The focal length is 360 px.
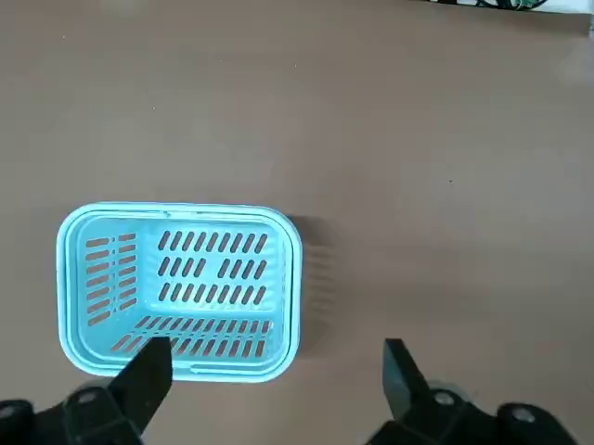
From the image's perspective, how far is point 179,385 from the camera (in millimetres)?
671

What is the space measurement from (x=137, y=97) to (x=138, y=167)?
122mm

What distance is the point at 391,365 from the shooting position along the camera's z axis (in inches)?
4.93

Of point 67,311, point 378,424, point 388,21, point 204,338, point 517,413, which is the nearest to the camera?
point 517,413

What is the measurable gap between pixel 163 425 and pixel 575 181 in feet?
2.859

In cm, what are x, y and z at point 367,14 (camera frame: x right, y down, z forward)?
(11.7, -36.4, 61.0)

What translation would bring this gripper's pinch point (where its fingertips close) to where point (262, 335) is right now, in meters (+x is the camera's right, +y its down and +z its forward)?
(-0.050, 0.121, 0.419)

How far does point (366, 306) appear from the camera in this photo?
2.136 ft

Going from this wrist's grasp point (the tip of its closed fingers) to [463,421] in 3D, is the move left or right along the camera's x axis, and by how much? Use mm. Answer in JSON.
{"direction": "right", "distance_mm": 49}

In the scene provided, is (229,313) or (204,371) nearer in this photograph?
(204,371)

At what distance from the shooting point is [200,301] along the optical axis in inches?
25.74

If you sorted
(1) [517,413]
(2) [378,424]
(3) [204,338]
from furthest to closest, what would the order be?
1. (2) [378,424]
2. (3) [204,338]
3. (1) [517,413]

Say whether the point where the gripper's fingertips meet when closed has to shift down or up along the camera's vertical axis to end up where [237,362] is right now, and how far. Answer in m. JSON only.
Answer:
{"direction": "down", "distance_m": 0.136}

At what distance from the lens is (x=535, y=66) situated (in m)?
0.609

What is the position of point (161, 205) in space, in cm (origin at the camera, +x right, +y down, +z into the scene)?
(-17.9, -2.9, 46.7)

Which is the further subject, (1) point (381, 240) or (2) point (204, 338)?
(1) point (381, 240)

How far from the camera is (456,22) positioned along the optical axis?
607mm

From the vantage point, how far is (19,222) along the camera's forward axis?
0.652 meters

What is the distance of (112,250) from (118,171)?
16.2cm

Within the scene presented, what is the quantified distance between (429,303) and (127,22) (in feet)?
2.386

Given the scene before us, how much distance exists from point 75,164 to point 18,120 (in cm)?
12.7

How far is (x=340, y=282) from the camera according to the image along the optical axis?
64.8 centimetres

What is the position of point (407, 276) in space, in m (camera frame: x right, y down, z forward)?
(0.196, 0.088, 0.645)

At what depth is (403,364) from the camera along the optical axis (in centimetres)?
11.5

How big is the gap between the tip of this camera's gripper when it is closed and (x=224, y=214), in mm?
329

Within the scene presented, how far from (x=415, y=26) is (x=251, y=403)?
73.5cm
